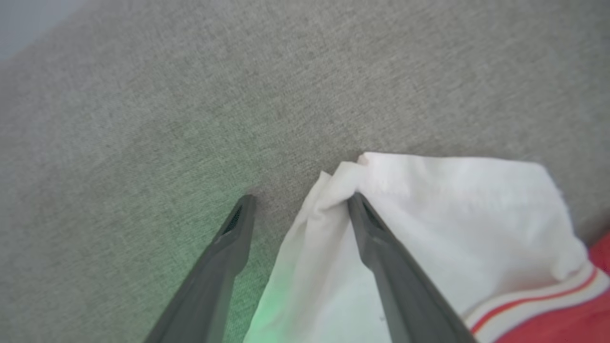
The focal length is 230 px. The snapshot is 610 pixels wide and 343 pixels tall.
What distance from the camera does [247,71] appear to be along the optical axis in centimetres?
11.1

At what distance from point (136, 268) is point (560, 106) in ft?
0.743

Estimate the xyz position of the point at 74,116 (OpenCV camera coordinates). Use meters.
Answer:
(-0.115, -0.024, 0.113)

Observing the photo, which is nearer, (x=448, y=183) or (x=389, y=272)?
(x=389, y=272)

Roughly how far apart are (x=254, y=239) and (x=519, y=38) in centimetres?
16.4

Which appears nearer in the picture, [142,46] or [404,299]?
[404,299]

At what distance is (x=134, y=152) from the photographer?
0.112m

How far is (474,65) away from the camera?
111 mm

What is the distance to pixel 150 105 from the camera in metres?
0.112

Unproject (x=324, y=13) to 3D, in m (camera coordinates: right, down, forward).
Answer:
(0.010, -0.073, 0.111)

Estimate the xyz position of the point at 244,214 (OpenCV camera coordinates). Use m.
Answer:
(-0.022, 0.019, 0.088)

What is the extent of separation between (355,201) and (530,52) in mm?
119

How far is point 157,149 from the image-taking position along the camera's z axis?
11.2cm

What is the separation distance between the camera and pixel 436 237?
0.349 feet

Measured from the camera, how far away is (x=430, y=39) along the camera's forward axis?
0.111m

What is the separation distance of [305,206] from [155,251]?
3.00 inches

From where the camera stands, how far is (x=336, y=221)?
10.4 centimetres

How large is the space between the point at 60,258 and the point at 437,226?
187 millimetres

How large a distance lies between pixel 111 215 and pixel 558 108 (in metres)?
0.229

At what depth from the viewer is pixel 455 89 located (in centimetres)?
11.1

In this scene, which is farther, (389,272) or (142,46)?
(142,46)
